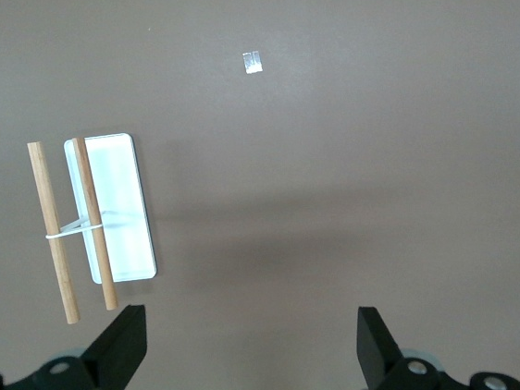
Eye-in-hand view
How far left or right should I steer the arm to line up with the small white tag (m)? Use a full sentence.
=> The lateral shift required before the jaws line up with the small white tag is 0.025 m to the left.
Advance the TCP 0.73 m along its approach direction: would it remain short of the small white tag? Answer yes or no.
=> no
